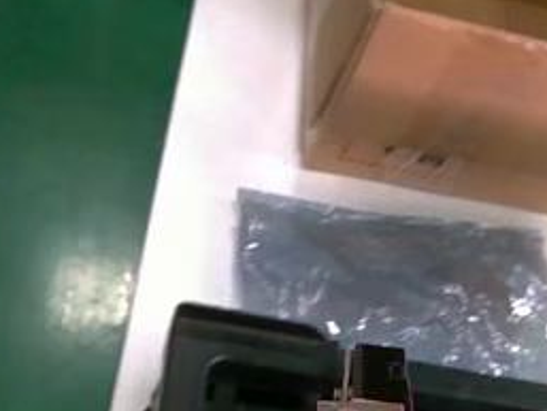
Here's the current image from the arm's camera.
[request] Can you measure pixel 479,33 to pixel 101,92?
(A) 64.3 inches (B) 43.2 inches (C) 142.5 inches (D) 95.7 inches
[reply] B
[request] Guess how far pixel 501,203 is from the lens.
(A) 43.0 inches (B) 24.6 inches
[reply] B
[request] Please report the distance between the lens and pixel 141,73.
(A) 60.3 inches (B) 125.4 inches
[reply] A
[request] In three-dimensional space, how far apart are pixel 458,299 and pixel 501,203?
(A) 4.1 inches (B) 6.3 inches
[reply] A
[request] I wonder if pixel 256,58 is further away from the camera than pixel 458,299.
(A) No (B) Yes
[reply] B
